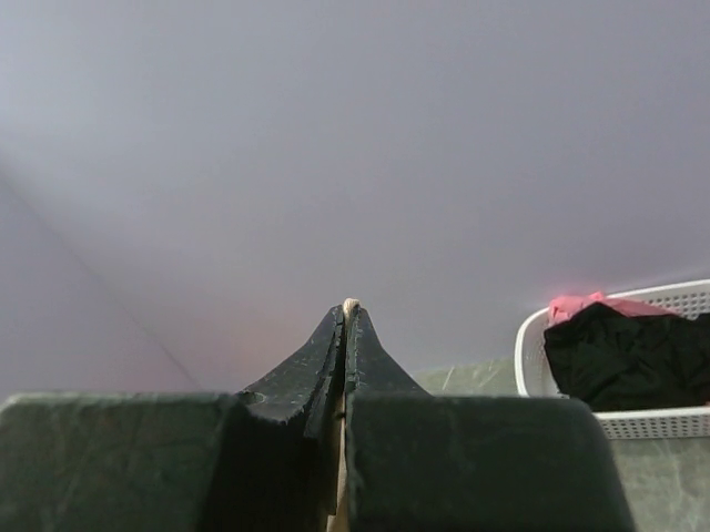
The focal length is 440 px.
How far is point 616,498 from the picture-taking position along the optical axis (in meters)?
0.03

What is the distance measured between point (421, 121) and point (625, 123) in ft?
0.91

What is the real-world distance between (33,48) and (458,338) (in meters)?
0.88

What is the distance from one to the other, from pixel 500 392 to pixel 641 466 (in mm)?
244

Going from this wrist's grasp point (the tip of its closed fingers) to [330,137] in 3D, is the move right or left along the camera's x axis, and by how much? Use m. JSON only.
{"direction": "left", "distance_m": 0.048}

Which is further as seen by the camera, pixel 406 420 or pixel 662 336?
pixel 662 336

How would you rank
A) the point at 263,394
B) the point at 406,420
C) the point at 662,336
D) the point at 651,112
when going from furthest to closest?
the point at 662,336 > the point at 651,112 > the point at 263,394 > the point at 406,420

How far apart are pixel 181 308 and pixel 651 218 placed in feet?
3.02

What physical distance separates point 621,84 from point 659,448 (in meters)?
0.49

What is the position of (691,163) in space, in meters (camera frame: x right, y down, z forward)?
(0.452, -0.139, 0.595)

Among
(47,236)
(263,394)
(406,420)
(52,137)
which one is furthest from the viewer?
(47,236)

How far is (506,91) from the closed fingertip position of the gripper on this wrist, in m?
0.55

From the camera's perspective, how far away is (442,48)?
0.58 meters

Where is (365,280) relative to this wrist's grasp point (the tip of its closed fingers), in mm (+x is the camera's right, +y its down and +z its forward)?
(8, 14, 674)

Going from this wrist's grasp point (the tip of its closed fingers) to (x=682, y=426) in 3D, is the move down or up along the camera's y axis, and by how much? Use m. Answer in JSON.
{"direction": "down", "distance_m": 0.195}

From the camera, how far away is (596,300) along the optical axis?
72.7cm

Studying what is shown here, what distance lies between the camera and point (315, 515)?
7.6cm

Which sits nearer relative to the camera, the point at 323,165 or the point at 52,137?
the point at 323,165

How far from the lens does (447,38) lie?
0.57 m

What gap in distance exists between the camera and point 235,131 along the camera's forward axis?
70.5 cm

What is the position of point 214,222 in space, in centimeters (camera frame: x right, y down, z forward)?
(-28.1, -7.8, 81.9)

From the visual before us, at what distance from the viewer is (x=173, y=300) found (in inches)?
38.12

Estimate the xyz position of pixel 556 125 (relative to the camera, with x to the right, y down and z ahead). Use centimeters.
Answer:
(26.8, -19.3, 60.4)

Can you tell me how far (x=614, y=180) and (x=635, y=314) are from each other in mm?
235

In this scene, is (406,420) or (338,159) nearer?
(406,420)

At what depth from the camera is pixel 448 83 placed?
0.60 m

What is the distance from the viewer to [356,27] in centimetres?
58.5
